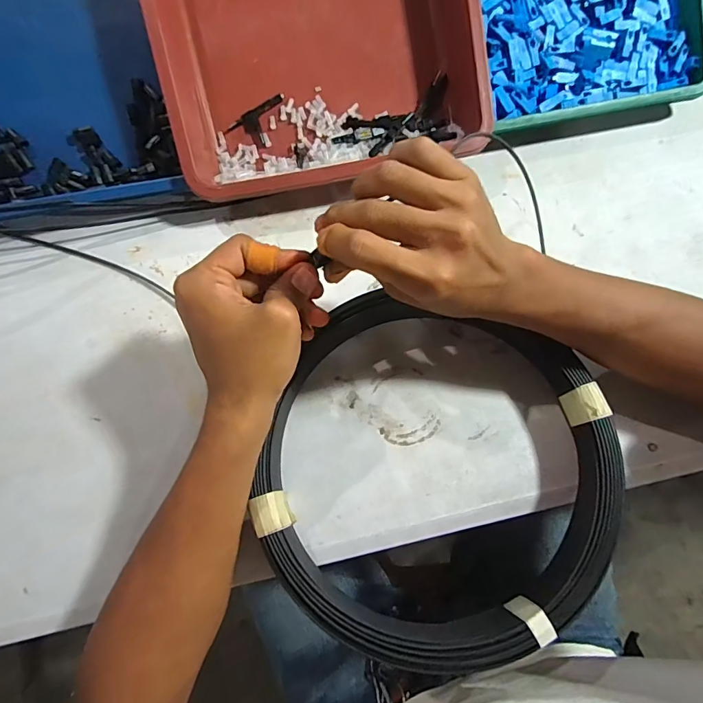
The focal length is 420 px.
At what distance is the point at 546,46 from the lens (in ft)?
1.33

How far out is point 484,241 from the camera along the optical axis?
0.24 meters

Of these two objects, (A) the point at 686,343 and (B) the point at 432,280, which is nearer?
(B) the point at 432,280

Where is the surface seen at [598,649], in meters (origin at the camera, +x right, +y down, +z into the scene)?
(0.244, 0.295, 0.407)

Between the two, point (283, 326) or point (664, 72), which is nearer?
point (283, 326)

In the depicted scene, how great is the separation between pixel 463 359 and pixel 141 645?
0.970 ft

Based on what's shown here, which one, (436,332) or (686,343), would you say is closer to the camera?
(686,343)

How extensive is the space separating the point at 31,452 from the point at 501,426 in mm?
374

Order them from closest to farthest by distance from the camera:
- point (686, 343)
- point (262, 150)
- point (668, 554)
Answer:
point (686, 343) → point (262, 150) → point (668, 554)

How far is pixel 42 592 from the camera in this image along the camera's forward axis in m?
0.31

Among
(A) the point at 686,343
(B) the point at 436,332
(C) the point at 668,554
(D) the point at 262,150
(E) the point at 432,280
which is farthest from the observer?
(C) the point at 668,554

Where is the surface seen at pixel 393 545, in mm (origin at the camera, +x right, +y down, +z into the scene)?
(32, 145, 312)

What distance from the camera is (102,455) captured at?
0.34m

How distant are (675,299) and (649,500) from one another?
3.311 ft

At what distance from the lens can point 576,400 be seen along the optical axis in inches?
12.09

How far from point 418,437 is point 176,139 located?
31.2 centimetres

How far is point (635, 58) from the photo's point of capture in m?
0.41

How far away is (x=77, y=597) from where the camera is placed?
1.005ft

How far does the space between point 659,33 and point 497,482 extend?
0.45 m

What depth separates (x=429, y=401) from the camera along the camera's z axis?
13.71 inches

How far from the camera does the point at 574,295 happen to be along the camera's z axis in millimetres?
277

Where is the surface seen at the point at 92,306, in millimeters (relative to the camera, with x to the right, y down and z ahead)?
(-223, -39, 371)

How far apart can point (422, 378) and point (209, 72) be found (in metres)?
0.33
